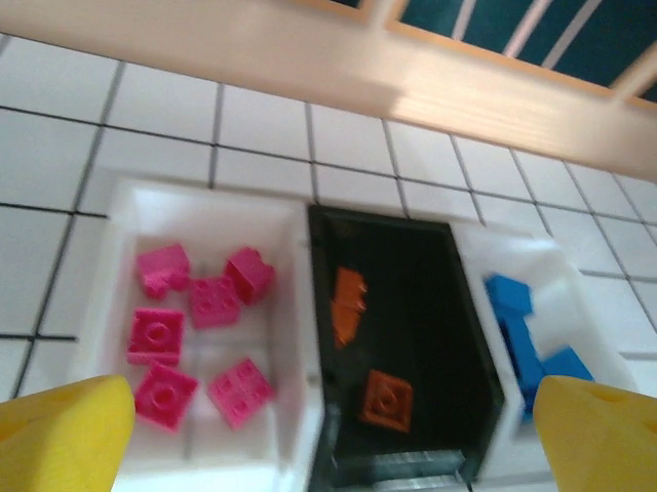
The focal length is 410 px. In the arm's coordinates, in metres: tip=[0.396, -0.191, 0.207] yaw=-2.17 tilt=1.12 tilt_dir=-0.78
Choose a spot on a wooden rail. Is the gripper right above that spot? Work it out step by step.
Wooden rail: at (309, 62)
Where the gripper would land: (229, 475)
Error right in the picture ≈ 0.027 m
Error up in the picture ≈ 0.401 m
Picture right, in the arm's axes = (cos(yaw), sin(yaw)) = (cos(-2.17), sin(-2.17)) = (-0.564, -0.826)
Picture up, in the arm's axes = (-sin(yaw), cos(yaw)) = (0.826, -0.564)
Move = error right × picture right + error up × picture up = 0.027 × (-0.564, -0.826) + 0.401 × (0.826, -0.564) = (0.316, -0.248) m
New position = tip + move = (0.396, -0.191) + (0.316, -0.248) = (0.712, -0.439) m
Distance to move = √(0.316² + (-0.248)²) = 0.402 m
Lined up (within 0.02 m)? 0.402 ≥ 0.02, so no
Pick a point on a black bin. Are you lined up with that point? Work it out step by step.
Black bin: at (436, 309)
Where the gripper would land: (229, 475)
Error right in the picture ≈ 0.141 m
Error up in the picture ≈ 0.119 m
Picture right, in the arm's axes = (cos(yaw), sin(yaw)) = (cos(-2.17), sin(-2.17)) = (-0.564, -0.826)
Picture up, in the arm's axes = (-sin(yaw), cos(yaw)) = (0.826, -0.564)
Move = error right × picture right + error up × picture up = 0.141 × (-0.564, -0.826) + 0.119 × (0.826, -0.564) = (0.019, -0.184) m
New position = tip + move = (0.396, -0.191) + (0.019, -0.184) = (0.415, -0.375) m
Distance to move = √(0.019² + (-0.184)²) = 0.185 m
Lined up (within 0.02 m)? 0.185 ≥ 0.02, so no
